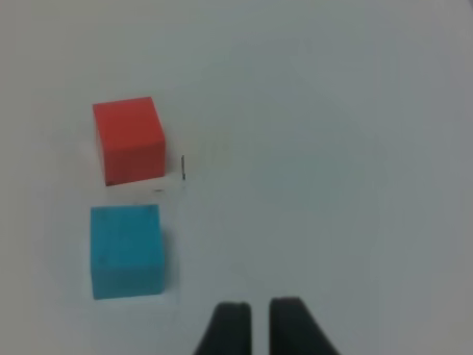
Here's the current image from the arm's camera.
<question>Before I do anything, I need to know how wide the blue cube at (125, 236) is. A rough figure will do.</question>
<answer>~40mm</answer>
